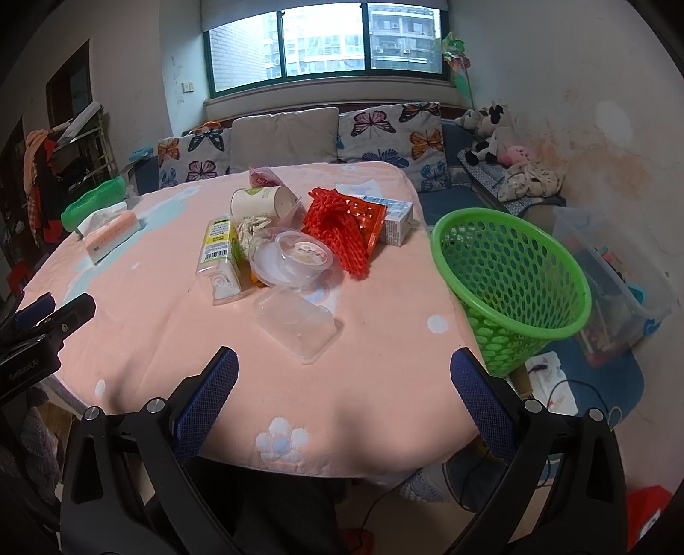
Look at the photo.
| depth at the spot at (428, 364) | 8.6 inches |
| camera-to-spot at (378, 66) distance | 63.6 inches |
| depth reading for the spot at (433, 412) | 7.2 inches |
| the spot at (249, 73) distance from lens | 64.5 inches |
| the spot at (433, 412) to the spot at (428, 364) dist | 1.8 inches |
